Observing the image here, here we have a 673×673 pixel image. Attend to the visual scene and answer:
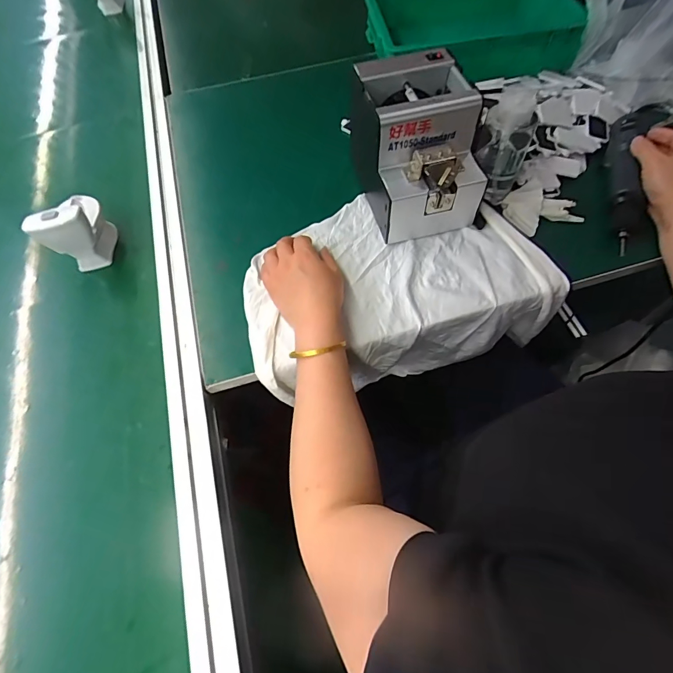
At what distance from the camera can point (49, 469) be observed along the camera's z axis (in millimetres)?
425

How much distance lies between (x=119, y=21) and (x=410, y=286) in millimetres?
947

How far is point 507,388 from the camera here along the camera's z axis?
0.95 m

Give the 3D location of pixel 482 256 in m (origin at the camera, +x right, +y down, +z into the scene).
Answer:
(0.192, -0.105, 0.513)

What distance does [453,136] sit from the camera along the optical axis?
0.47 metres

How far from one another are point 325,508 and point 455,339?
0.31 metres

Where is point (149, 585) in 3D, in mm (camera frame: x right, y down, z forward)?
(-174, 232, 365)

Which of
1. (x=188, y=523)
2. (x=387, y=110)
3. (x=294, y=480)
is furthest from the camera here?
(x=387, y=110)

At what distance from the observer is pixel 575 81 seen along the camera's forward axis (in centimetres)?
66.6

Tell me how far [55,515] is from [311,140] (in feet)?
2.24

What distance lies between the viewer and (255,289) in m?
0.49

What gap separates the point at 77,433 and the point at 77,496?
3.12 inches

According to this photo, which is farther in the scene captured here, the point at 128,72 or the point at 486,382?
the point at 486,382

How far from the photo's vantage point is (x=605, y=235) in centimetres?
51.0

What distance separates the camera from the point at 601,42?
2.124 feet

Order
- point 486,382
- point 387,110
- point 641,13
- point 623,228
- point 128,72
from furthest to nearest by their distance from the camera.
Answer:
point 486,382
point 128,72
point 641,13
point 623,228
point 387,110

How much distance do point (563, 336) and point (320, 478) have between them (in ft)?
2.52

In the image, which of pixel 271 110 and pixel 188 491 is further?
pixel 271 110

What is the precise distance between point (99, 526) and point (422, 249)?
0.48m

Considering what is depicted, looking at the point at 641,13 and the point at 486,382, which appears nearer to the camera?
the point at 641,13

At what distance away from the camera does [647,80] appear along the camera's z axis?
62.3 cm

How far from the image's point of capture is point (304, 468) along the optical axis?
34.3 cm

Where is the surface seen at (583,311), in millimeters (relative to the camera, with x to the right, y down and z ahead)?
(534, -55, 846)
